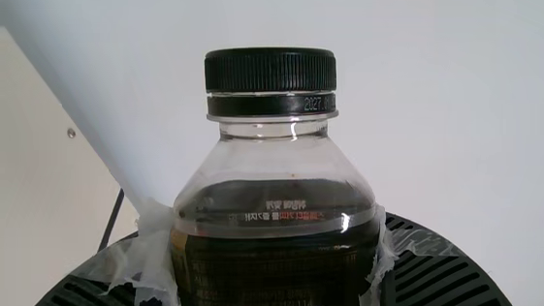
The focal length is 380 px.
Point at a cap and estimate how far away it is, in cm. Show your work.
Location: (244, 78)
Opposite edges: (269, 48), (271, 115)
Apparent size = √((271 − 269)² + (115 − 48)²) = 67 px
Physical size ≈ 1.6 cm
Depth = focal length × physical size ÷ apparent size = 380 × 1.6 ÷ 67 = 9.1 cm
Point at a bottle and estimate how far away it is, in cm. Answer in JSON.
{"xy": [274, 235], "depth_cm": 8.9}
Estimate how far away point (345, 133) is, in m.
0.591
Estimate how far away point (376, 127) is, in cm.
58.3
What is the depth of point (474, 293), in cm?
8.7
